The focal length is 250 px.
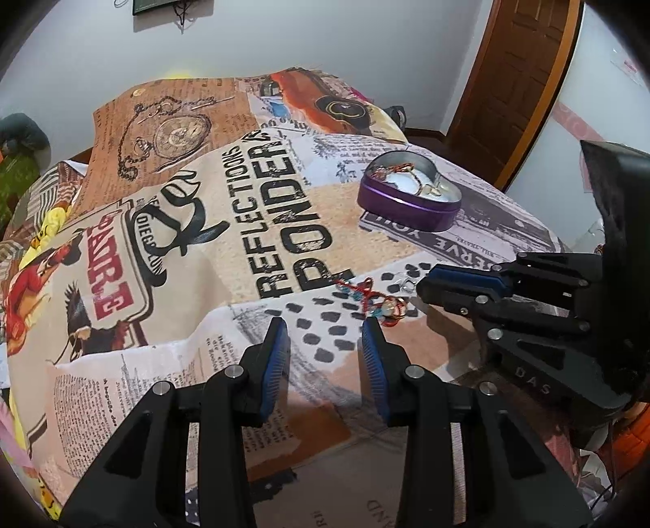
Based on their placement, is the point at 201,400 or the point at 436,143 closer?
the point at 201,400

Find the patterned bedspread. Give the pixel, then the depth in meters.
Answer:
[244,228], 0.190 meters

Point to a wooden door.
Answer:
[524, 81]

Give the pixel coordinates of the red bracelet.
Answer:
(368, 299)

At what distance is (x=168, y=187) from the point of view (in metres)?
0.23

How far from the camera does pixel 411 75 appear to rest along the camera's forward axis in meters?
1.35

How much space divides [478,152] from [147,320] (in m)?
2.20

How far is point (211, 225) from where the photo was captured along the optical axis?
7.47 inches

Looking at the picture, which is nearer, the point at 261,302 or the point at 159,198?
the point at 261,302

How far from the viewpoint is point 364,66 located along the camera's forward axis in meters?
1.21

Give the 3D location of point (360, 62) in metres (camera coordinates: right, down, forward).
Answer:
(0.221, -1.246, 1.180)

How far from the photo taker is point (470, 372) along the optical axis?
0.12m

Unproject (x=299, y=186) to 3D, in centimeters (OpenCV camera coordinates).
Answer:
(-2.5, -7.4, 23.7)

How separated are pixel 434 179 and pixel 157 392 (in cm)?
28.5

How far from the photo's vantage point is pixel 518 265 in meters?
0.13

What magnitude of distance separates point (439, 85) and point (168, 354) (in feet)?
7.36

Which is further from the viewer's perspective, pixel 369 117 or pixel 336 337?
pixel 369 117

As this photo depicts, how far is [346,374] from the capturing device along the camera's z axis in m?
0.13

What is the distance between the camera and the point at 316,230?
20.3 centimetres

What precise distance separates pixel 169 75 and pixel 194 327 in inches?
54.67
